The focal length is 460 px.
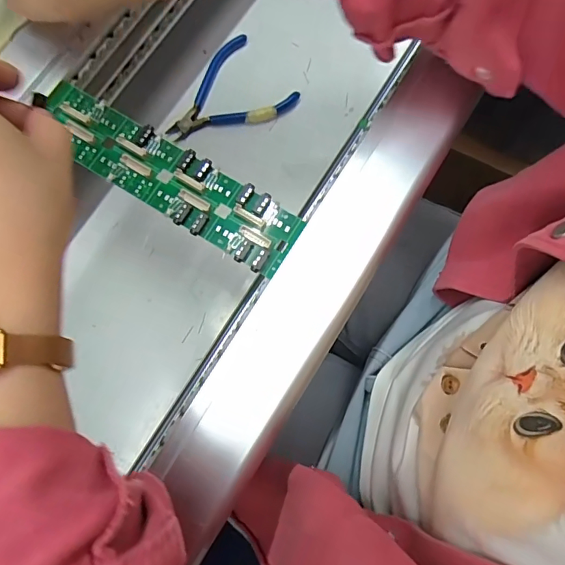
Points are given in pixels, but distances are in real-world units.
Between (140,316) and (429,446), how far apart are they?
0.233 metres

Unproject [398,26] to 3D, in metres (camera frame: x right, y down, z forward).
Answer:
(0.060, -0.132, 0.239)

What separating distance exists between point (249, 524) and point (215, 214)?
28.8 cm

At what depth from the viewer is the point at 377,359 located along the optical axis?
1.314ft

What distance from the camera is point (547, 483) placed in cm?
18.2

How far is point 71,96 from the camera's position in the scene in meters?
0.298

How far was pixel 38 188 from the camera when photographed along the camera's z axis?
0.574 feet

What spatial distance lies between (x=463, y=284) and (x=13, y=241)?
0.296 meters

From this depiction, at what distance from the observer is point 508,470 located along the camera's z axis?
7.81 inches

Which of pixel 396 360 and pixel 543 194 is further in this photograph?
pixel 396 360

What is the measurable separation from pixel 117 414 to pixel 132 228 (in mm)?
146

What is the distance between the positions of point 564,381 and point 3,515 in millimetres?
219

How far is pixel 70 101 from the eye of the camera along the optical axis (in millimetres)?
297

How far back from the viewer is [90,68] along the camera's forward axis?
12.11 inches

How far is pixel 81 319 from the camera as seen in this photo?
14.14 inches

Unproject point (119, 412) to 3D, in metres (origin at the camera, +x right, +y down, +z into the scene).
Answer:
(-0.124, 0.099, 0.353)

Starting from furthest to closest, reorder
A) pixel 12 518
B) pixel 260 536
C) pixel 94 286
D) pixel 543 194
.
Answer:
1. pixel 260 536
2. pixel 94 286
3. pixel 543 194
4. pixel 12 518

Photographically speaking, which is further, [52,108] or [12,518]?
[52,108]

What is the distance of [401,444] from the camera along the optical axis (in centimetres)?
30.2

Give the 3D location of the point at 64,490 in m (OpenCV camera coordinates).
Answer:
(-0.068, 0.065, 0.144)

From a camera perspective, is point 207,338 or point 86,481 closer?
point 86,481

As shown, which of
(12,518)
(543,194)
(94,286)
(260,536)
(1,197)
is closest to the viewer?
(12,518)
